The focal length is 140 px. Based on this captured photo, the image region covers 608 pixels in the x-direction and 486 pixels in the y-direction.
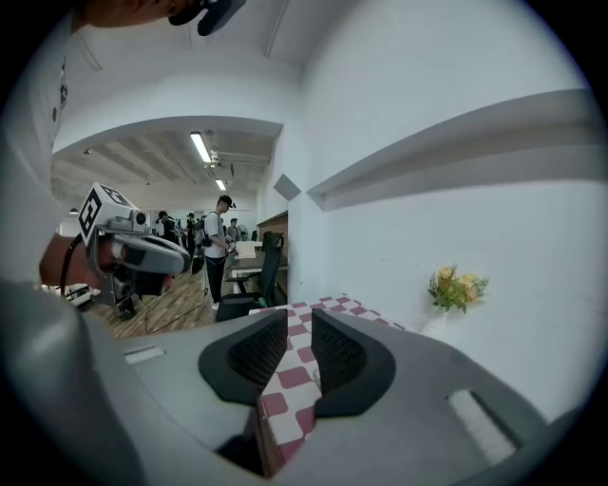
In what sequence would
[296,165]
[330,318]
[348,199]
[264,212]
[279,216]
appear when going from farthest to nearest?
[264,212] > [279,216] > [296,165] > [348,199] > [330,318]

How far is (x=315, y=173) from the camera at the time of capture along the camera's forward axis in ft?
3.048

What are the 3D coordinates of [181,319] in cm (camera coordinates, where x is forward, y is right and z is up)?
(147.2, -169.2, -108.8)

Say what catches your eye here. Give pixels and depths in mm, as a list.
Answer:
- dark office chair [268,271]: 1354 mm

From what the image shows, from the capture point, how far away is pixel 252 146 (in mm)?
3031

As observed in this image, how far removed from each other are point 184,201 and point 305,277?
585.1 centimetres

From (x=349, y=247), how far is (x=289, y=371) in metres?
0.728

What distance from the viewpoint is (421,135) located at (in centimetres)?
31.0

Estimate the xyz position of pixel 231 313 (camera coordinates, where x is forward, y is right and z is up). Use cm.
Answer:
(105.6, -61.6, -61.6)

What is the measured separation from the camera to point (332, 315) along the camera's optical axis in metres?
0.094

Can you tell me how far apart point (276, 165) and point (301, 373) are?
145.1 centimetres

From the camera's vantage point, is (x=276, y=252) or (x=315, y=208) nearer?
(x=315, y=208)

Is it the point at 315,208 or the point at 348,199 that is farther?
the point at 315,208

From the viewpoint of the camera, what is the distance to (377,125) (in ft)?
1.428

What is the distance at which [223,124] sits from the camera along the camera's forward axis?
100.6 cm

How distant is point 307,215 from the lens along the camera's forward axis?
111.9 cm

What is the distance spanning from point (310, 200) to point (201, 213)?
211.47 inches

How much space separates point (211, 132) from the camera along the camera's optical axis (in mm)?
2250
